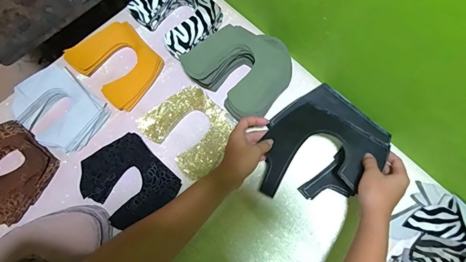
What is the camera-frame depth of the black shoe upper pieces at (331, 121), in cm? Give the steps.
Opposite edges: (261, 139), (391, 139)
Actual size parallel to the image plane ≈ 21.9 cm
Apparent size = 391 - 261 = 130 px
Focal length ≈ 320 px
Depth = focal length × actual size / apparent size = 320 × 21.9 / 130 = 53.9 cm
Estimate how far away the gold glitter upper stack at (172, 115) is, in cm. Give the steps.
Opposite edges: (158, 104), (218, 163)
Actual size parallel to the image plane ≈ 15.3 cm
Apparent size = √((218 - 158)² + (163 - 104)²) = 84 px
Depth = focal length × actual size / apparent size = 320 × 15.3 / 84 = 58.3 cm
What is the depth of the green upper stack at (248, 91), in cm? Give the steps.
Opposite edges: (193, 48), (266, 114)
Actual size parallel to the image plane ≈ 18.2 cm
Apparent size = √((266 - 193)² + (114 - 48)²) = 98 px
Depth = focal length × actual size / apparent size = 320 × 18.2 / 98 = 59.4 cm
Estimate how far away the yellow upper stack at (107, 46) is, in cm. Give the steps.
Opposite edges: (64, 50), (130, 110)
Actual size parallel to the image plane ≈ 17.2 cm
Apparent size = √((130 - 64)² + (110 - 50)²) = 89 px
Depth = focal length × actual size / apparent size = 320 × 17.2 / 89 = 61.8 cm
